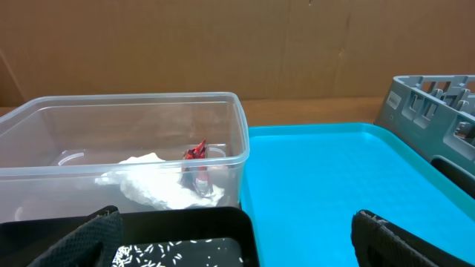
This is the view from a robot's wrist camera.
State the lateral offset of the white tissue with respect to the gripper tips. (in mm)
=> left by 93 mm
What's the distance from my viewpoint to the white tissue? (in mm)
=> 256 mm
